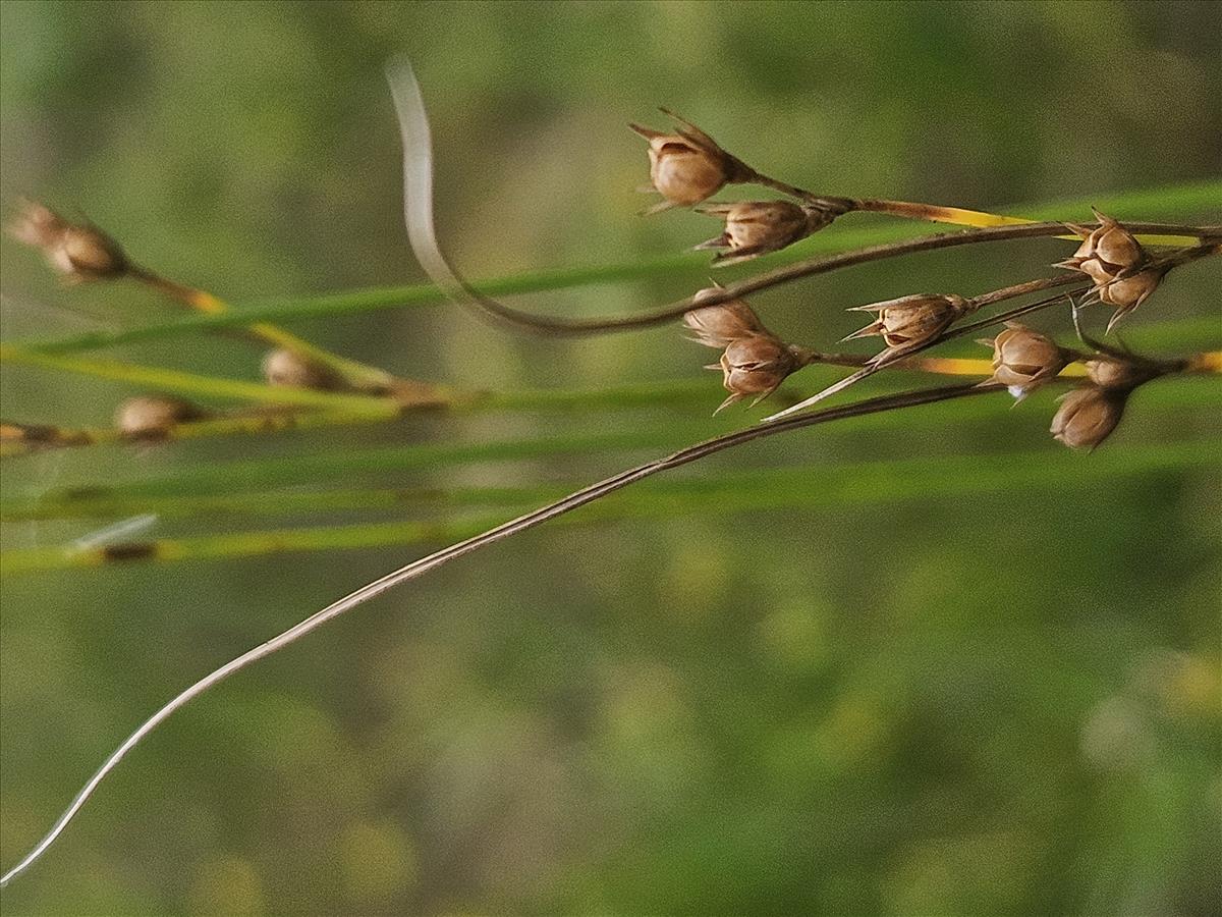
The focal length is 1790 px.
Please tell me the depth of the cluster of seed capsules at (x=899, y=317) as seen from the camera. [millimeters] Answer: 93 mm or so.
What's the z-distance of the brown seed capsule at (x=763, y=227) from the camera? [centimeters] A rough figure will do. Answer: Its depth is about 9 cm.
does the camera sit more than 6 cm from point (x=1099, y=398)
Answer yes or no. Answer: yes
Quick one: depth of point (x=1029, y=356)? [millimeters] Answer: Depth: 94 mm.
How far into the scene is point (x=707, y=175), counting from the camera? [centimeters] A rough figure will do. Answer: Estimated at 9 cm.
